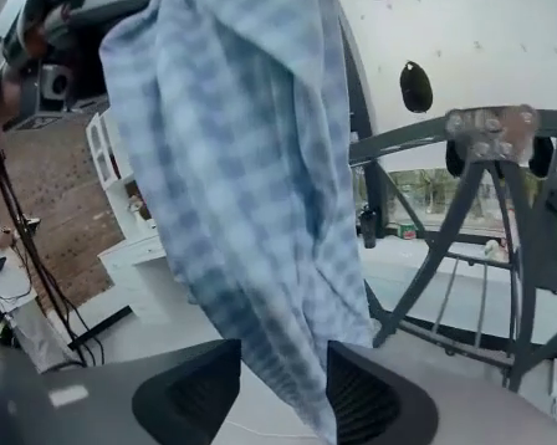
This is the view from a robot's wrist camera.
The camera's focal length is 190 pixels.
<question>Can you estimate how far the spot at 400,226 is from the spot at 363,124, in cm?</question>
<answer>52.8 cm</answer>
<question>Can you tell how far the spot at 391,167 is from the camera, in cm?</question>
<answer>About 92.0 cm from the camera.</answer>
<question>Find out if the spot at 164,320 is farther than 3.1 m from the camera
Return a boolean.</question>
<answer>false</answer>
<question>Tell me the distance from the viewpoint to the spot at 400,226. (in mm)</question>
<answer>About 743 mm from the camera.</answer>
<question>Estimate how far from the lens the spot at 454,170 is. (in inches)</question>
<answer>26.5 in, roughly.</answer>
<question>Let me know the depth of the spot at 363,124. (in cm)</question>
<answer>That's 85.1 cm.</answer>
